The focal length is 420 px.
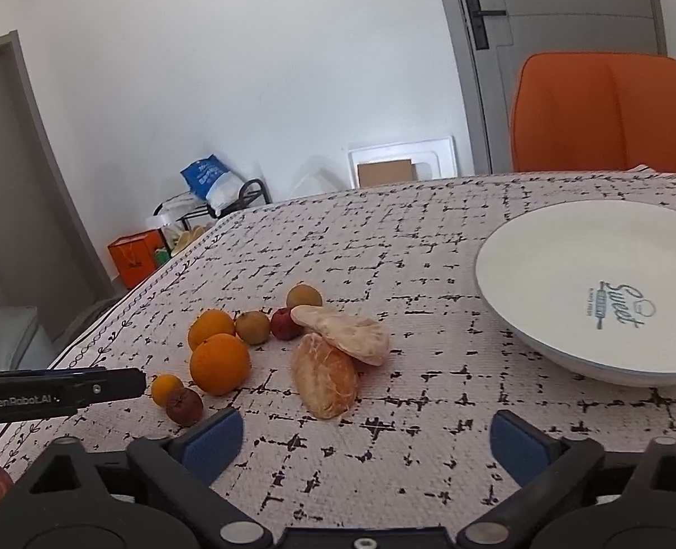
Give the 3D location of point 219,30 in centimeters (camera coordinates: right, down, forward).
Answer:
(-57.9, -117.7, 169.9)

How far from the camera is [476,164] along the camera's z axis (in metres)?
1.65

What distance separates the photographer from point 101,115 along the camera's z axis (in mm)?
2138

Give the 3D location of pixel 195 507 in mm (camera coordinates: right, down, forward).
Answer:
(-25, 39, 60)

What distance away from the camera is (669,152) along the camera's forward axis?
585 millimetres

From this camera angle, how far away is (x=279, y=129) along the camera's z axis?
1886 millimetres

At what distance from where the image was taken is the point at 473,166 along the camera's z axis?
5.451 feet

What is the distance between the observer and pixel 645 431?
0.15 m

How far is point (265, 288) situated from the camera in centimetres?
38.4

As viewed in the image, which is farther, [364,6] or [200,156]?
[200,156]

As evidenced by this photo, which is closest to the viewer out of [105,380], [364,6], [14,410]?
[14,410]

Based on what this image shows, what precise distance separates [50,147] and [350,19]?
200.8cm

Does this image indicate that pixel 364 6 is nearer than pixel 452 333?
No

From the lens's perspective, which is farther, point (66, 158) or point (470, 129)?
point (66, 158)

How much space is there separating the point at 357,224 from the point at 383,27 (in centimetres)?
141.7

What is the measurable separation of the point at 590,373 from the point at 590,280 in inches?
4.73

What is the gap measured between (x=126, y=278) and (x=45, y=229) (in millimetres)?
679

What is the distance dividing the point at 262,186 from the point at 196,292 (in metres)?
1.67

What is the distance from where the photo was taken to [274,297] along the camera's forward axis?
36.2 cm

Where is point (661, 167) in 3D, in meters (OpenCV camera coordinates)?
(0.607, -0.224, 0.602)

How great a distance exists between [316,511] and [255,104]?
1959mm

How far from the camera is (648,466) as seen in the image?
0.198 ft

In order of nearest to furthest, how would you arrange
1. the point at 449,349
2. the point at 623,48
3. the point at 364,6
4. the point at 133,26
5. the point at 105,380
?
the point at 105,380
the point at 449,349
the point at 623,48
the point at 364,6
the point at 133,26
